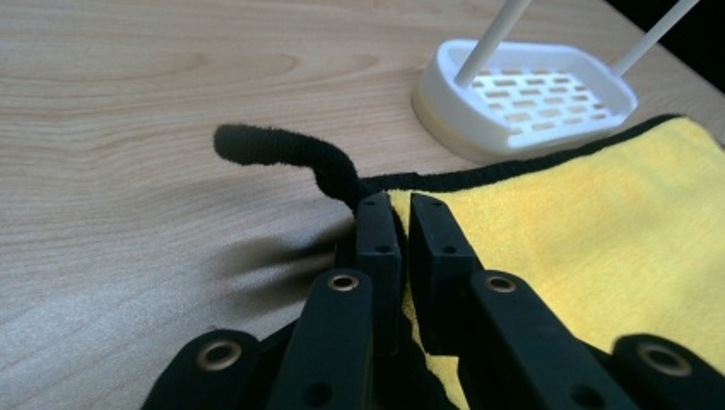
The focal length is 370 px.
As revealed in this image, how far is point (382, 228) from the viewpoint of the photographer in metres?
0.087

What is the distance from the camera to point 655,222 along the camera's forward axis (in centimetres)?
20.2

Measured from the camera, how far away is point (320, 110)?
0.545ft

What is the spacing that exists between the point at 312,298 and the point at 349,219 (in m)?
0.067

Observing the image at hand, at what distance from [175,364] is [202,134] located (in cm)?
10.0

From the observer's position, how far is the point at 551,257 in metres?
0.154

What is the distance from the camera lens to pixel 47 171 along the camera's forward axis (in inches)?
4.23

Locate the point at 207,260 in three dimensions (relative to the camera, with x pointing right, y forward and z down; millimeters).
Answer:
(-46, 109, 16)

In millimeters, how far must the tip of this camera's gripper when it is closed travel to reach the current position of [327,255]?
26

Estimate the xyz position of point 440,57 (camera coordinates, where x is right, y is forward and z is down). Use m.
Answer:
(0.037, 0.177, -0.071)

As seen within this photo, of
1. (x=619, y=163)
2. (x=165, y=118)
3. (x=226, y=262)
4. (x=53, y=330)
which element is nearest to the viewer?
(x=53, y=330)

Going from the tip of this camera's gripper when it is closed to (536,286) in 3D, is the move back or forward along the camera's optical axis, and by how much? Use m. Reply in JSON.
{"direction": "forward", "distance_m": 0.020}

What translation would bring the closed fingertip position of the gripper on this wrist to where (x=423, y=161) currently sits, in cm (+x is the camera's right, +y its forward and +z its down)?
(1.8, 5.7, -2.8)

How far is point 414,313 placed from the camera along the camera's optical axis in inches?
3.57

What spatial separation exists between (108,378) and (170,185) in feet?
0.189

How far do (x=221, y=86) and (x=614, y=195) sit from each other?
0.680 feet

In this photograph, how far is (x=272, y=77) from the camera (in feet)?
0.549

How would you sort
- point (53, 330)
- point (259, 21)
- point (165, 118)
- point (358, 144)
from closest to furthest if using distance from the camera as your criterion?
point (53, 330) < point (165, 118) < point (358, 144) < point (259, 21)

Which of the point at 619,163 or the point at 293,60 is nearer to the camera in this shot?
the point at 293,60

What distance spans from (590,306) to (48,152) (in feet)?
0.630

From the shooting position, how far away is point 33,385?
0.081m

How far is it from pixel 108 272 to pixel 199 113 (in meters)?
0.068

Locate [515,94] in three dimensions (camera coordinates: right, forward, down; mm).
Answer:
(89, 215, -64)

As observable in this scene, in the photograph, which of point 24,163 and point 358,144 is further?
point 358,144

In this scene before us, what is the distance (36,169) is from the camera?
0.107m

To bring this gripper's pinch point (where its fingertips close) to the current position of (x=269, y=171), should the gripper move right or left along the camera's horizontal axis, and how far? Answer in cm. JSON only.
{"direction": "left", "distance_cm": 4.4}
